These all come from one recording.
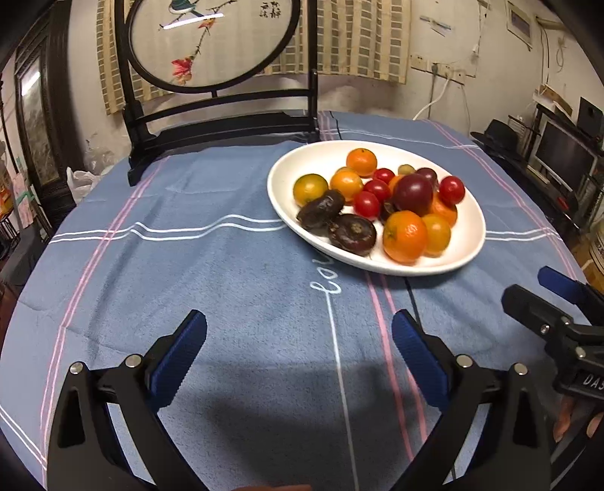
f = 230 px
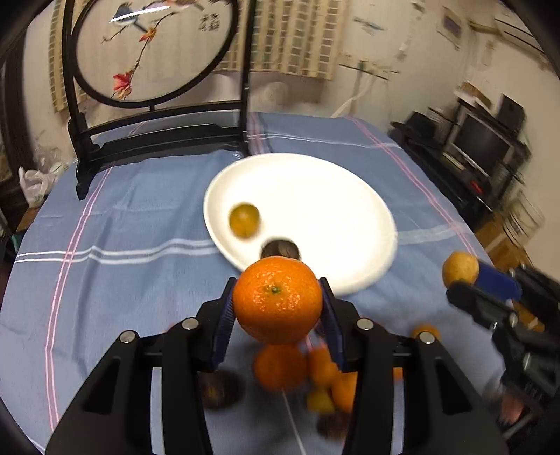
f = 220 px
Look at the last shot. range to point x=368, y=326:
0.074 meters
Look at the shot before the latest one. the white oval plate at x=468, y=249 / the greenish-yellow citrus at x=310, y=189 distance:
0.167 meters
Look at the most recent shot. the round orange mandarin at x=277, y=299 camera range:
0.089 meters
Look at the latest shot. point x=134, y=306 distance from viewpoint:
0.182 meters
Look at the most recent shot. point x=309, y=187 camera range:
0.341 meters
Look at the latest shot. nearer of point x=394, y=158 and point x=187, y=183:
point x=187, y=183
